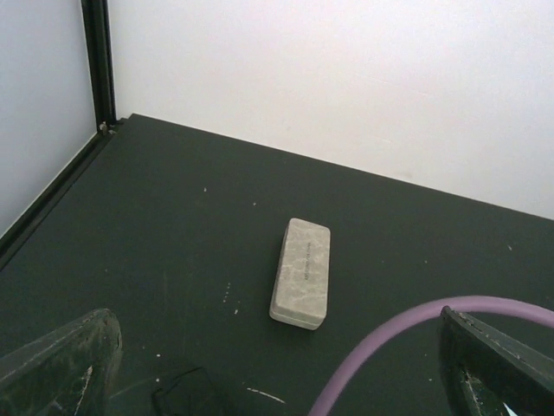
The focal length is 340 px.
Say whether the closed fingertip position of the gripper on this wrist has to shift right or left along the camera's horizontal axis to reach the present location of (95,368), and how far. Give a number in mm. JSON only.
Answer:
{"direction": "left", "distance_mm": 46}

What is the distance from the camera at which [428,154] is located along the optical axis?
0.704 metres

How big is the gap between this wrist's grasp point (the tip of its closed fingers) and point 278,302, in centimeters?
32.2

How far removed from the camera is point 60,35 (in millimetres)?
500

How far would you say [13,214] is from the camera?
0.486 metres

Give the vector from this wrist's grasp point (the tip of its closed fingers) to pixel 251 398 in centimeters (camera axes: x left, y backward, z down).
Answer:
(2.9, -26.0, 16.4)

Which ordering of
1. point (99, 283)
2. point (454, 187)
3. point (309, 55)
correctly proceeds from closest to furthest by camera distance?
1. point (99, 283)
2. point (309, 55)
3. point (454, 187)

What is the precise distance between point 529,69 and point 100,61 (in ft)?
2.451

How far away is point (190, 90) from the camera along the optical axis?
0.647 meters

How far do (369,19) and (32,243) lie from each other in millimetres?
588

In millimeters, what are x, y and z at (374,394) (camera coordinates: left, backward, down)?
(-112, -390, 213)

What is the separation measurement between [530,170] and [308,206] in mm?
499

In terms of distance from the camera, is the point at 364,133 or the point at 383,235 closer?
the point at 383,235

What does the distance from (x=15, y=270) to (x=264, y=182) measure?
384 mm

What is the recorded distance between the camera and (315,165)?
27.80 inches

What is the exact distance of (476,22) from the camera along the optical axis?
0.537 m

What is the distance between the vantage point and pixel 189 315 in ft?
1.326

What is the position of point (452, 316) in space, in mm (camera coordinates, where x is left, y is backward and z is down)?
(-45, -87, 27)

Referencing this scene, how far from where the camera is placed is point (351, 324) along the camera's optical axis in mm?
450

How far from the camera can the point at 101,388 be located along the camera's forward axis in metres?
0.085

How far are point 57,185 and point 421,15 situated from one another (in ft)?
2.102

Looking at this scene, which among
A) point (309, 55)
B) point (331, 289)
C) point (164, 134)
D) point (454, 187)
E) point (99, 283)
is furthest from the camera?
point (454, 187)

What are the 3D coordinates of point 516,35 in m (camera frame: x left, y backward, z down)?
(-0.387, -0.546, -0.285)

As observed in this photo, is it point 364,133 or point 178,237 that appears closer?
point 178,237

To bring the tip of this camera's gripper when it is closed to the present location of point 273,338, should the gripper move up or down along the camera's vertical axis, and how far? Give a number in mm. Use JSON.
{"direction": "down", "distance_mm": 121}

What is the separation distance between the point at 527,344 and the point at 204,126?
2.196 ft

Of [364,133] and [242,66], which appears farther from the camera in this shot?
[364,133]
